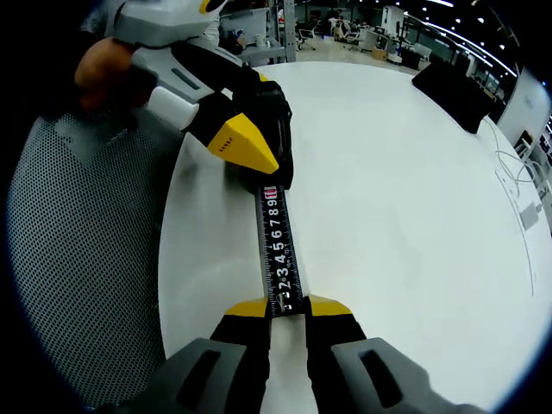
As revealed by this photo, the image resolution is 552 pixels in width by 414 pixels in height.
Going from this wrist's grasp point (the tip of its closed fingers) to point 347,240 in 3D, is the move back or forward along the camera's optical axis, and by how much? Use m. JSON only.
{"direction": "forward", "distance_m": 0.021}

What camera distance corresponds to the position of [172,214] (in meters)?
0.169

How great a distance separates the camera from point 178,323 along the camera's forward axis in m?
0.118

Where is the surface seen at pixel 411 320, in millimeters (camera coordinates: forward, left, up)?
(106, -109, -92)

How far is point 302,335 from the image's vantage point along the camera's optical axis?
11.3 cm

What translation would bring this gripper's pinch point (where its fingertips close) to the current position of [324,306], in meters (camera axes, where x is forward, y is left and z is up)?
(-0.037, -0.019, 0.010)

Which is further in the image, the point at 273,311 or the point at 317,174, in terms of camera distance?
the point at 317,174

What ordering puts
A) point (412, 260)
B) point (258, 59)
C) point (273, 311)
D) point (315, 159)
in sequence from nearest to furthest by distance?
point (273, 311) → point (412, 260) → point (315, 159) → point (258, 59)

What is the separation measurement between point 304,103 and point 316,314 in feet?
0.917

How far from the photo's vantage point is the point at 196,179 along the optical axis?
18.8 cm

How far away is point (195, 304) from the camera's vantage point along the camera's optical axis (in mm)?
126

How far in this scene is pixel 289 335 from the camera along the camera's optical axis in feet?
0.373

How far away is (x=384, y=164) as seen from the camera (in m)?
0.183

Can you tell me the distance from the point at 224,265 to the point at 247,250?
23mm

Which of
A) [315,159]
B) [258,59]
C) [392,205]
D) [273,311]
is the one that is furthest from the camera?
[258,59]

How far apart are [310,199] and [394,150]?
0.451 ft

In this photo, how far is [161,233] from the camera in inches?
6.28

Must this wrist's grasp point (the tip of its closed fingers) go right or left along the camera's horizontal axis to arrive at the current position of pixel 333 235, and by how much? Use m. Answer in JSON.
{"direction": "right", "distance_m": 0.038}

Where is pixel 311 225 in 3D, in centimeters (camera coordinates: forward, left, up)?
(15.4, -2.4, -1.1)

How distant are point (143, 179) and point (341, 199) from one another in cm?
22.4

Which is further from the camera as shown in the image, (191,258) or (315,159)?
(315,159)

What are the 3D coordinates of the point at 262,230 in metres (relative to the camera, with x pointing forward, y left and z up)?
(0.138, 0.016, -0.014)

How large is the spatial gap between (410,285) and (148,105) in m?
0.234

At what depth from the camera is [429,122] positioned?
0.231 meters

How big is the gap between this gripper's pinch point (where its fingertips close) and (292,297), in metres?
0.012

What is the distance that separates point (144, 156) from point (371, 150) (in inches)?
11.10

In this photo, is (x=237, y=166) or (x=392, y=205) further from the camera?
(x=237, y=166)
